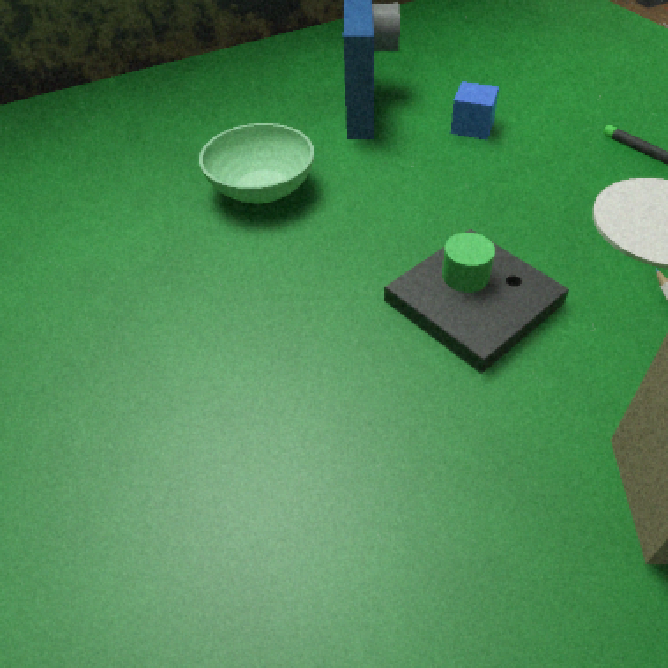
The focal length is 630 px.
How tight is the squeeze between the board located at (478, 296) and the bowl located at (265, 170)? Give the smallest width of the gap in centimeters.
11.6
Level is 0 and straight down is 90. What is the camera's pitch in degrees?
49
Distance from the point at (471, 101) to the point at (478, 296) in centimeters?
21.4
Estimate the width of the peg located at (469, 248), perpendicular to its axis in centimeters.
3.1
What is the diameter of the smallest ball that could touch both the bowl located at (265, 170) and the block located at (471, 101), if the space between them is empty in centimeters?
13.3
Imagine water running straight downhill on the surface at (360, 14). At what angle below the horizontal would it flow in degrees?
0
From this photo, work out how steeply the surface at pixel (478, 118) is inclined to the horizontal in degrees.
90
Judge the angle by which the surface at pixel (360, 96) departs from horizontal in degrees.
90
